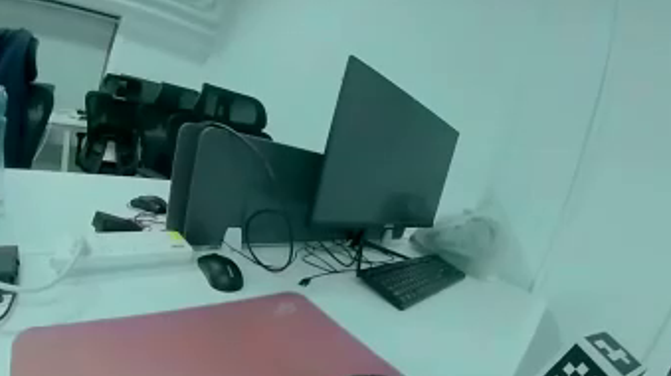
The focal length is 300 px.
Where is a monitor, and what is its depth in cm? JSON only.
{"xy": [388, 155], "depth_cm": 73.0}
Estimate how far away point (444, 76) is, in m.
1.284
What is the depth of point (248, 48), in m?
2.323
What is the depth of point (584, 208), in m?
0.945
